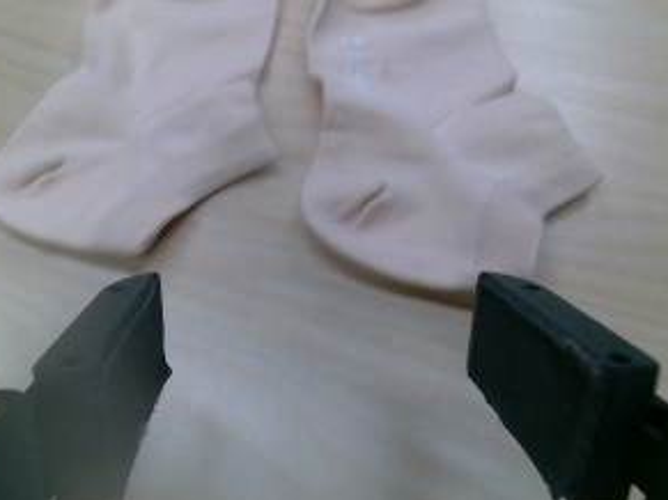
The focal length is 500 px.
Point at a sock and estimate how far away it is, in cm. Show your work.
Location: (143, 131)
Edge pixels: (19, 127), (262, 127)
Size in the image = 262 − 19 = 243 px
True size ≈ 9.3 cm
Depth = focal length × true size ÷ size in the image = 500 × 9.3 ÷ 243 = 19.1 cm
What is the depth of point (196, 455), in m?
0.126
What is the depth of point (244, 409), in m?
0.132
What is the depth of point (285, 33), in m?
0.219
